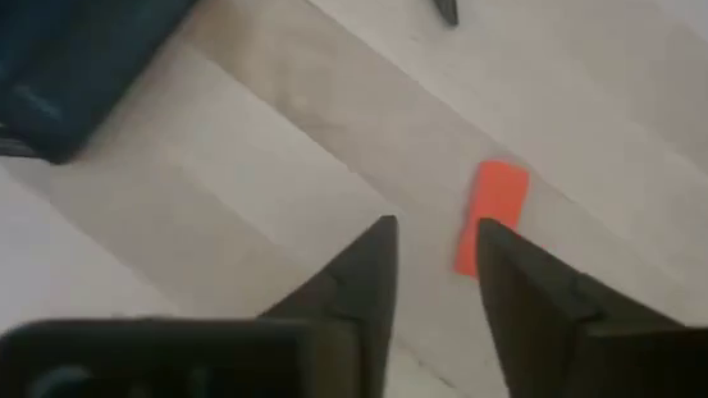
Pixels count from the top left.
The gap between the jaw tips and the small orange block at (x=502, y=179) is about 3.1 in.
